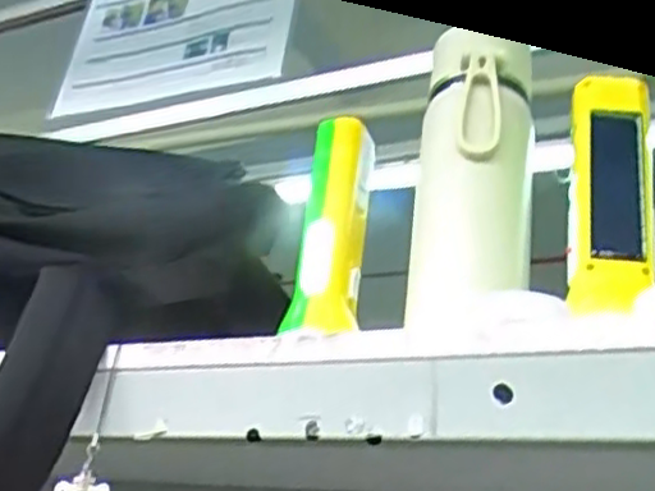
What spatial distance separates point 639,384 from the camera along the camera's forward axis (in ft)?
1.21

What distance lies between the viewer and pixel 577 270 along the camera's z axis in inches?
17.84

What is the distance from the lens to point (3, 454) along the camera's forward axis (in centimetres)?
46.9

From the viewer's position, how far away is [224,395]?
0.47 metres

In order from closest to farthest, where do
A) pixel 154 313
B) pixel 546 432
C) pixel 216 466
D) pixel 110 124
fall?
pixel 546 432, pixel 154 313, pixel 216 466, pixel 110 124

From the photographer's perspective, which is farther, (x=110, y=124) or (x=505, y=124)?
(x=110, y=124)

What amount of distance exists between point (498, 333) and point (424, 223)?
0.12 metres

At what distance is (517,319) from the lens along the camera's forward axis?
1.352 feet

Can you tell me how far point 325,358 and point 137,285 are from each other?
144 mm

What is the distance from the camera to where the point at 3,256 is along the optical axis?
0.59 m

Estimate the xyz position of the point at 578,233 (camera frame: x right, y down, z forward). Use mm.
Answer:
(133, -6, 455)

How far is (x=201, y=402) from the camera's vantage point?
0.48 meters

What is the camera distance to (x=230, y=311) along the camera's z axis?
0.53m

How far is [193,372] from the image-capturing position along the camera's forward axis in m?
0.50

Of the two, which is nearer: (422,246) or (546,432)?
(546,432)

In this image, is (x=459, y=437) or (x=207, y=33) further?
(x=207, y=33)

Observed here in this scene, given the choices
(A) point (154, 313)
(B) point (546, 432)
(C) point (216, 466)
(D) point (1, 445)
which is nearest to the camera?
(B) point (546, 432)

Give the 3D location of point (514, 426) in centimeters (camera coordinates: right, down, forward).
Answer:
(8.5, 8.2, 39.2)

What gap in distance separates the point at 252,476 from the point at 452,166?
445 millimetres

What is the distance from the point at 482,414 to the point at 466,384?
1.7cm

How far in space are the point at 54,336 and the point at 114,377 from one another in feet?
0.15

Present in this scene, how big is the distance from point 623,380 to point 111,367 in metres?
0.31

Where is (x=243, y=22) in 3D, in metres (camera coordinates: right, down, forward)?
(-0.090, -0.241, 0.932)
